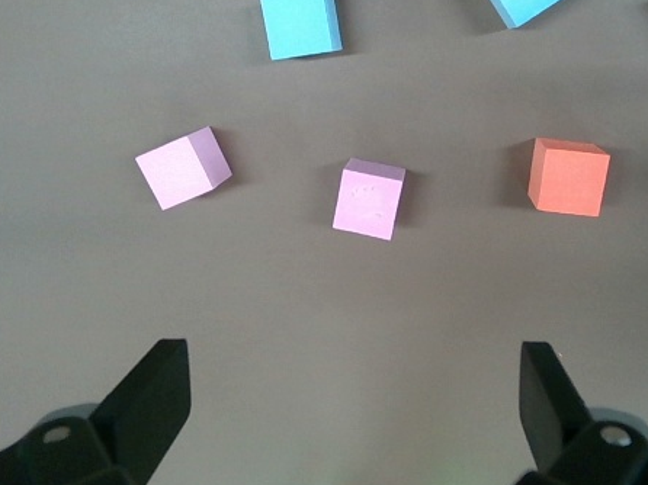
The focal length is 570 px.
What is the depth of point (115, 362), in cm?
68.6
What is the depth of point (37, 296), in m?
0.673
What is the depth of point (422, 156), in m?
0.604
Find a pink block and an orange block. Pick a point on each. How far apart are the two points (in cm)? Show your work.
Pink block: at (183, 169), depth ≈ 56.3 cm
Orange block: at (567, 169), depth ≈ 53.4 cm
Difference in the image plane ≈ 37.5 cm
Depth difference = 56.3 - 53.4 = 2.9 cm
Total distance = √(difference in the image plane² + depth difference²) = √(37.5² + 2.9²) = 37.6 cm
